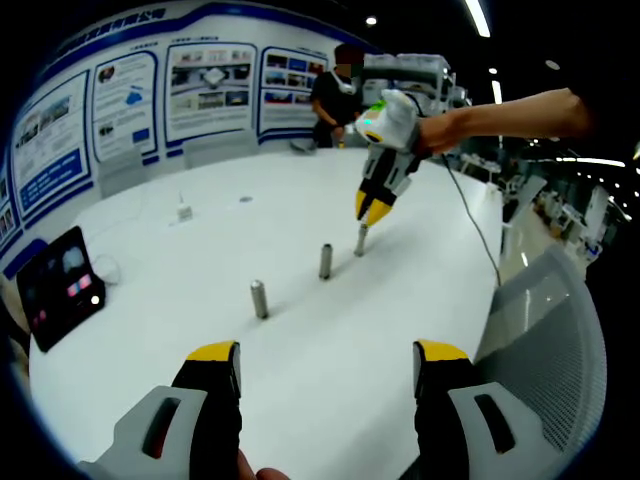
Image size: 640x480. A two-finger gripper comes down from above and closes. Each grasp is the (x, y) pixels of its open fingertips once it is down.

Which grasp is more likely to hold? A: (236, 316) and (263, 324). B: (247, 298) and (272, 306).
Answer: B

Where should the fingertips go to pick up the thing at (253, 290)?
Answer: [[238, 300], [282, 303]]

